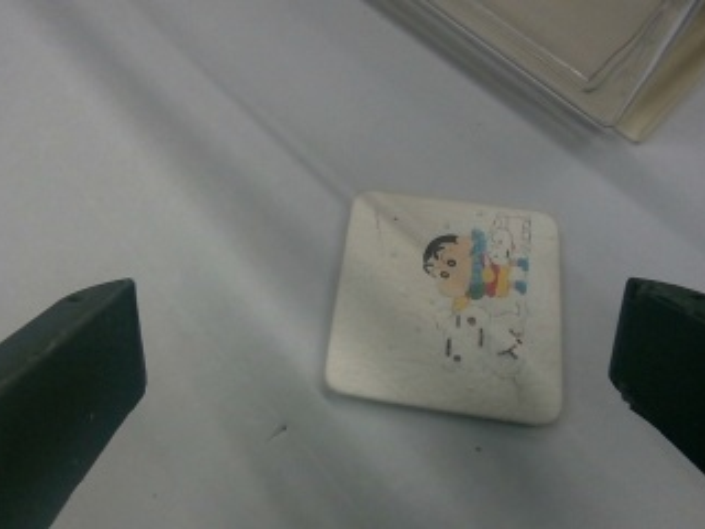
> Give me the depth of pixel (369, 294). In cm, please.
~12.8 cm.
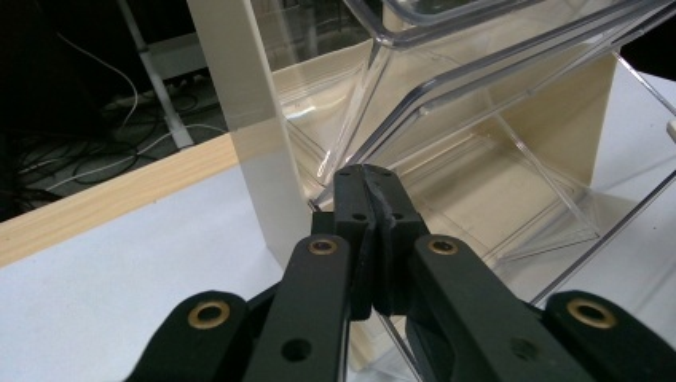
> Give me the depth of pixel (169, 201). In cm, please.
~34.6 cm.
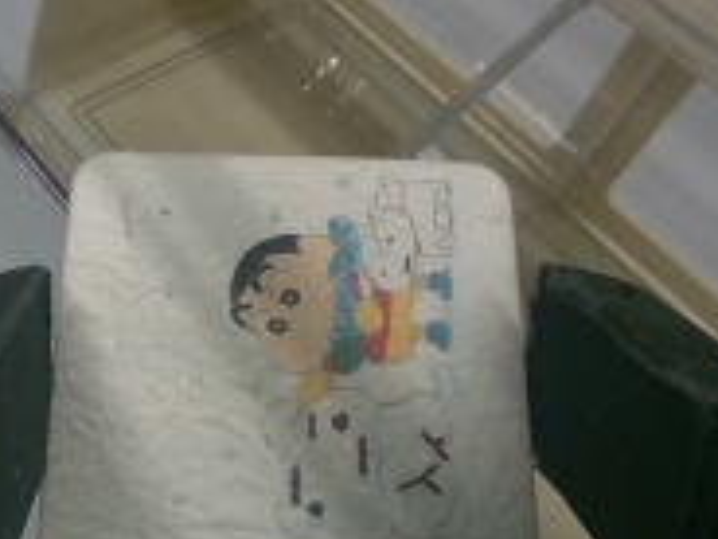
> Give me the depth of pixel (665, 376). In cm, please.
~7.5 cm.
